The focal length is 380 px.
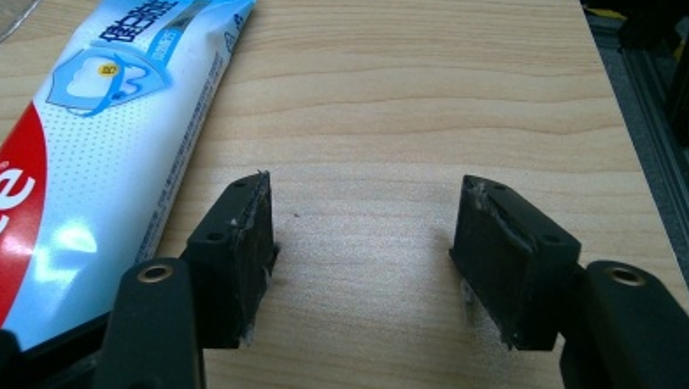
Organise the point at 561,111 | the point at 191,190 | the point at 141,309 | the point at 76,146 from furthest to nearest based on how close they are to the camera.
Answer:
the point at 561,111
the point at 191,190
the point at 76,146
the point at 141,309

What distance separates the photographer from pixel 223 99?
13.4cm

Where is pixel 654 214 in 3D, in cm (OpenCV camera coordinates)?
(9.3, 0.6, 11.7)

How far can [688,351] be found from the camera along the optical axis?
49mm

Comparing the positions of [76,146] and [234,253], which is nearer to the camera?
[234,253]

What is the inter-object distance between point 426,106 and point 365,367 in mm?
88

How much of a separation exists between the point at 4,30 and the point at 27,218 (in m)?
0.12

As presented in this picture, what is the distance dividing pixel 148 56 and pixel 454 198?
10.2cm

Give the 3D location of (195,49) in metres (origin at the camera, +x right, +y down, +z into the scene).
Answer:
(-0.047, -0.046, 0.119)

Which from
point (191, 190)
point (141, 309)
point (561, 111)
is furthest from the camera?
point (561, 111)

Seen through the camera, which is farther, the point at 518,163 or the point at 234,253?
the point at 518,163

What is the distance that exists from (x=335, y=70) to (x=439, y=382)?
10.8 centimetres

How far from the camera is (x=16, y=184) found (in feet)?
0.27

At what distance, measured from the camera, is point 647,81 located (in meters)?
1.05

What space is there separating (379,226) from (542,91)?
83 millimetres

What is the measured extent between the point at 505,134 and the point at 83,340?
0.13 meters

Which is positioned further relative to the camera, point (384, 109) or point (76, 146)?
point (384, 109)

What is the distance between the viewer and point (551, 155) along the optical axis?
4.97 inches

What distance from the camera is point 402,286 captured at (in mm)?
104

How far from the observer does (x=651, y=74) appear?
105.9 cm

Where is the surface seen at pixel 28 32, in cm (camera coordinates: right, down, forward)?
(-12.7, -6.6, 14.9)

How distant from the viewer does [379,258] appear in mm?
107

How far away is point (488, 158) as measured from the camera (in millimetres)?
125
